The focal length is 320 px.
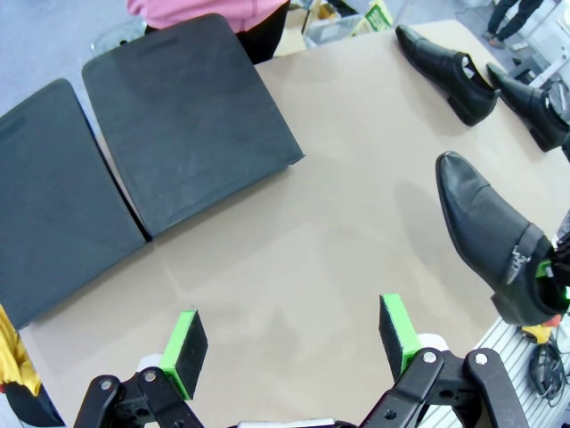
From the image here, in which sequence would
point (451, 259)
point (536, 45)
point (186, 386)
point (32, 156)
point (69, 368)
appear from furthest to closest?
point (536, 45) → point (451, 259) → point (69, 368) → point (32, 156) → point (186, 386)

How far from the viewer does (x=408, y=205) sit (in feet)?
1.592

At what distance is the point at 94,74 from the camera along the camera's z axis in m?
0.330

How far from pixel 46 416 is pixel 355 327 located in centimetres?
95.3

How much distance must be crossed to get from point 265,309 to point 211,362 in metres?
0.097

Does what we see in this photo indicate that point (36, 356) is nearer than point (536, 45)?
Yes

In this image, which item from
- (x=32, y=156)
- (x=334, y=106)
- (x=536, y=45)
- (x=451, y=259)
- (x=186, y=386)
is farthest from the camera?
(x=536, y=45)

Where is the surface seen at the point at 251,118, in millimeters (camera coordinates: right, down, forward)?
(-44, -127, 390)

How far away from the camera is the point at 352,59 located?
22.31 inches

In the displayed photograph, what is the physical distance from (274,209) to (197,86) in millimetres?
194

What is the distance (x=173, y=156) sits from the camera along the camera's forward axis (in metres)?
0.357

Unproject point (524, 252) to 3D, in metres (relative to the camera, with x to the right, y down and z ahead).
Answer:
(0.278, 0.039, 0.306)

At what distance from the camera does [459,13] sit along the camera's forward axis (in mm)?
2324

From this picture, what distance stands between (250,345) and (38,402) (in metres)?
0.841

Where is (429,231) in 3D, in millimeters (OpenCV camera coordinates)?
(226, 19, 478)

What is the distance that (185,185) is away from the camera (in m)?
0.359

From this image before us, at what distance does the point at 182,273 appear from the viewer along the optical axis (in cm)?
39.4

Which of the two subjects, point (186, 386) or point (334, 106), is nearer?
point (186, 386)

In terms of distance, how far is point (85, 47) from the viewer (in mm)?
1445

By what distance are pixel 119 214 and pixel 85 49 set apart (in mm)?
1790

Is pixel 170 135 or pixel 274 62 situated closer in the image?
pixel 170 135

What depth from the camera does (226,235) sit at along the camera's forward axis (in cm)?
41.9

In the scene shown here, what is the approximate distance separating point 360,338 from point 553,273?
0.896 ft
